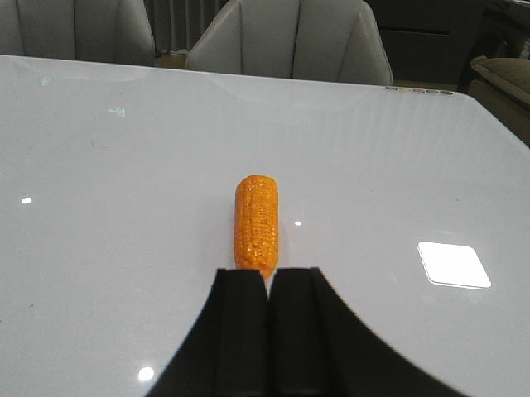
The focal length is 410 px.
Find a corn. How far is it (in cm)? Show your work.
Location: (257, 237)
Edges: (234, 227), (277, 227)
Span in pixels = 277 − 234 = 43 px
Actual span ≈ 3.8 cm
Distance from the camera = focal length × actual span ÷ span in pixels = 410 × 3.8 ÷ 43 = 36.2 cm
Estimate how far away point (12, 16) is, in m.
1.100
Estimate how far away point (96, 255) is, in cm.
36.5
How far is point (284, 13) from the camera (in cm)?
101.6
